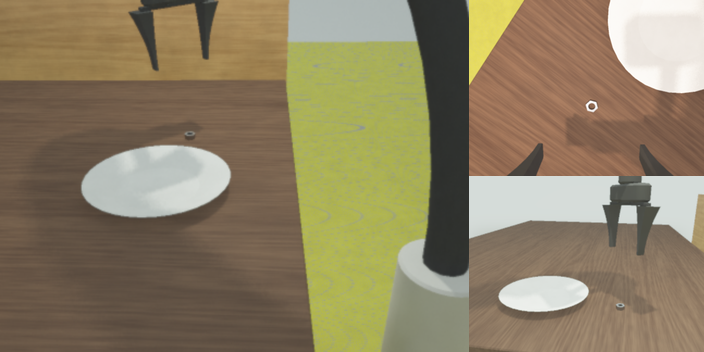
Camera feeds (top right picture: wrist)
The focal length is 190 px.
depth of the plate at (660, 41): 0.26 m.
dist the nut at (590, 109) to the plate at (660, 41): 0.14 m.
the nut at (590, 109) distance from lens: 0.28 m.
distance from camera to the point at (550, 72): 0.28 m.
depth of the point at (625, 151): 0.30 m.
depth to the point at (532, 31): 0.27 m.
